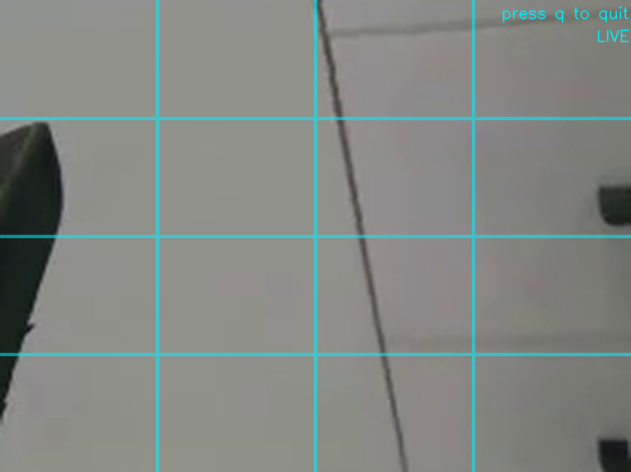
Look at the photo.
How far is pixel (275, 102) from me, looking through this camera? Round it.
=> Pixel (275, 102) sits about 55 cm away.
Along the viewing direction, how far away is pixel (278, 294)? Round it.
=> The camera is 64 cm from pixel (278, 294).
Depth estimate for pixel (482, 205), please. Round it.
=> Depth: 58 cm.
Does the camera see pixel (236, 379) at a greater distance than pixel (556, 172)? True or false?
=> True.
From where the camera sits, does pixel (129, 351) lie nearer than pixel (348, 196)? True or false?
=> False.
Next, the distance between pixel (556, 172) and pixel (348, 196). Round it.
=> Around 12 cm, point to point.
